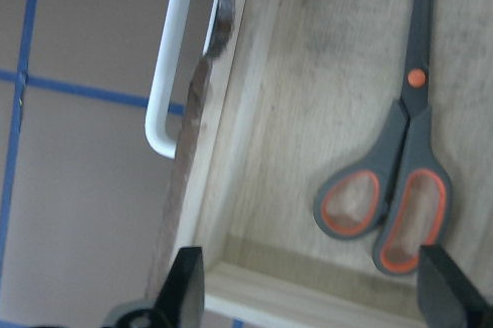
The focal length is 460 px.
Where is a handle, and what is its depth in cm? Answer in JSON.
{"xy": [421, 208], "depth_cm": 27.0}
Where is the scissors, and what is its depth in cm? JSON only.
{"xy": [398, 185], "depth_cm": 26.7}
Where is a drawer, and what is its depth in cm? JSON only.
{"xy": [288, 107], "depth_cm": 29.3}
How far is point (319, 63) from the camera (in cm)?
28.9
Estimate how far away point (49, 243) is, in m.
0.431
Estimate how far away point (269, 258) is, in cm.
29.5
